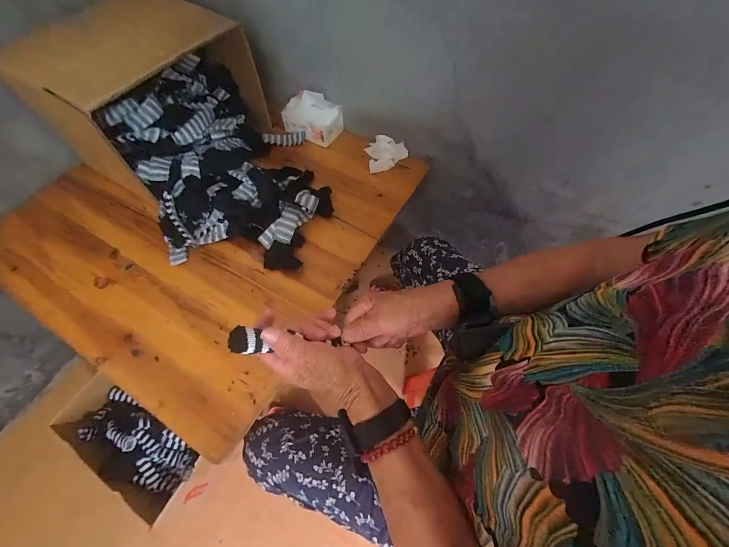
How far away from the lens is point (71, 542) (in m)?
0.742

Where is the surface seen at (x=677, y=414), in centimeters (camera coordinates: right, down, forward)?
(15.9, 7.1, 15.7)

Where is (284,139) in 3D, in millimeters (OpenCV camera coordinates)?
(-205, -344, 792)

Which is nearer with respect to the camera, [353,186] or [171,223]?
[171,223]

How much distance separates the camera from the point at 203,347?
0.549m

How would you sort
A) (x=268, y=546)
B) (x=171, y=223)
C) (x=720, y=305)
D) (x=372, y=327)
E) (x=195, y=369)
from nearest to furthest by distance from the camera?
(x=720, y=305)
(x=372, y=327)
(x=195, y=369)
(x=171, y=223)
(x=268, y=546)

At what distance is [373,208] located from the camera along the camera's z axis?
69.5 cm

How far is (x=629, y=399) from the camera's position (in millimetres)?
188

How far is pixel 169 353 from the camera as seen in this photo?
0.543 m

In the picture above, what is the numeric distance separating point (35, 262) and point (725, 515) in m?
0.936

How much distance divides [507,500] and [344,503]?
28.8cm

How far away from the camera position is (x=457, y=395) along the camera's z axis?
14.06 inches

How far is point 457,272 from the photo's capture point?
58.8cm

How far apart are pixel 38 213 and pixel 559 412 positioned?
38.38 inches

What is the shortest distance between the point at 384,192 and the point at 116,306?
58.7 centimetres

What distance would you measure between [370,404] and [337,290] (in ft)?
1.053

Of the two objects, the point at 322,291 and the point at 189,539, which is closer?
the point at 322,291

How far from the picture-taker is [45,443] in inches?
32.16

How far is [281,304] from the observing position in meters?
0.592

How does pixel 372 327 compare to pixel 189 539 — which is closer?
pixel 372 327

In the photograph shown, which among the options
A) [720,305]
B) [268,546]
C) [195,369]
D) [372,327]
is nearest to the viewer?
[720,305]

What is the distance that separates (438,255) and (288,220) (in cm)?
31.0

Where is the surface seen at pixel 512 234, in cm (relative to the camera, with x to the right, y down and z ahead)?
(37.9, -9.9, 79.0)
